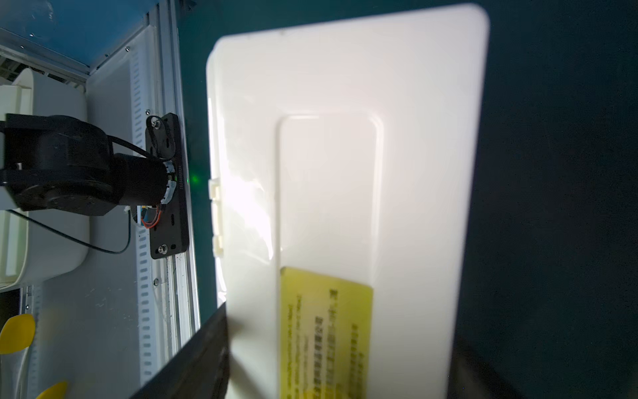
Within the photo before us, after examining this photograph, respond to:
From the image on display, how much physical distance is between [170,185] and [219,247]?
295 millimetres

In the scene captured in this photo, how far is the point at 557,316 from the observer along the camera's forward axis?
155mm

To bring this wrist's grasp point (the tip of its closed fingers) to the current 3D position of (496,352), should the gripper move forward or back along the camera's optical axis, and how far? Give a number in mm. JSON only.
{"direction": "forward", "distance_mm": 71}

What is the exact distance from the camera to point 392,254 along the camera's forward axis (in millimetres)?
62

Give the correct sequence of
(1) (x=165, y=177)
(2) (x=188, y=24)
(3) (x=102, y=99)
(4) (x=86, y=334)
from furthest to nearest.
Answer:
(3) (x=102, y=99) > (4) (x=86, y=334) > (2) (x=188, y=24) > (1) (x=165, y=177)

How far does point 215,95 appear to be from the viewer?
7.0 cm

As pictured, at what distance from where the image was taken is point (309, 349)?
7.1 cm

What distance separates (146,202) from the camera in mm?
297

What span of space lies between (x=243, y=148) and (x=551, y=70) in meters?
0.233

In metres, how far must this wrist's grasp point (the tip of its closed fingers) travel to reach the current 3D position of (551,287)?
0.175

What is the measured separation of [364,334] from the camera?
67 millimetres

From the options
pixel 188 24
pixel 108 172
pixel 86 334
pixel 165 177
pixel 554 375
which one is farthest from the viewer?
pixel 86 334

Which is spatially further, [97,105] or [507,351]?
[97,105]

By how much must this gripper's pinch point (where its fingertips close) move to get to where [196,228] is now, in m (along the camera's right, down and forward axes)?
(-0.171, 0.001, 0.215)

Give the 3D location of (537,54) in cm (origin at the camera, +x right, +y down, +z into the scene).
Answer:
(16.9, -9.7, 17.2)

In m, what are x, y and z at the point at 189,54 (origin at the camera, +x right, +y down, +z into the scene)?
(-0.206, -0.198, 0.353)

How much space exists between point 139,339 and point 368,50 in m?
0.470

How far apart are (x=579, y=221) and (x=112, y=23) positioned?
72.1cm

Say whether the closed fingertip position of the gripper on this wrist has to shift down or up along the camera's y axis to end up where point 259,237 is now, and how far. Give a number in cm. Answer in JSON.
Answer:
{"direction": "up", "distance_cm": 3.6}

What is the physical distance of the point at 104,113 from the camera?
17.74 inches

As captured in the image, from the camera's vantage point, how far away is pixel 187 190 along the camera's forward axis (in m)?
0.323

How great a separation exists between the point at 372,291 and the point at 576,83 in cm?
22.0

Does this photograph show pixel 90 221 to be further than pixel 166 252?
Yes

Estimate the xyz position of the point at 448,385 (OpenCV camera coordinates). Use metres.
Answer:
(0.037, 0.052, 0.064)

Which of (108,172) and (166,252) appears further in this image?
(166,252)

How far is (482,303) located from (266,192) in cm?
19.3

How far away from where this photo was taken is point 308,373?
72 mm
